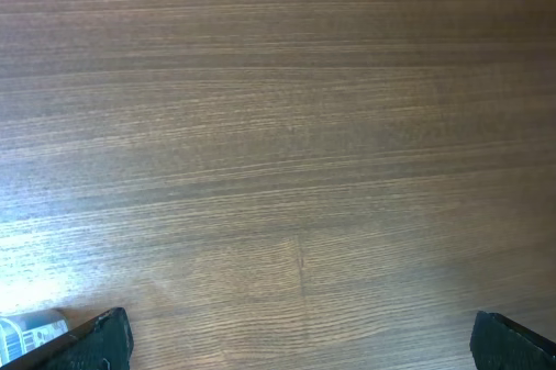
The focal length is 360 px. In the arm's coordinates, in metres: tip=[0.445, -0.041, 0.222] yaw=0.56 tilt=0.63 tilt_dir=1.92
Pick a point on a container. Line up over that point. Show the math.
Container: pixel (0, 336)
Spot straight below the gripper: (273, 282)
Error right in the picture: about -0.178 m
Error up in the picture: about -0.032 m
Picture right, in the arm's axes = (cos(yaw), sin(yaw)) = (cos(0.56), sin(0.56)) = (0.847, 0.531)
Picture up, in the arm's axes = (-sin(yaw), cos(yaw)) = (-0.531, 0.847)
Move = error right * picture right + error up * picture up = -0.178 * (0.847, 0.531) + (-0.032) * (-0.531, 0.847) = (-0.134, -0.122) m
Goal = tip + move = (0.445, -0.041) + (-0.134, -0.122) = (0.311, -0.163) m
Length of the move = sqrt((-0.134)^2 + (-0.122)^2) = 0.181 m
Lined up to begin with (within 0.02 m)? 0.181 >= 0.02, so no
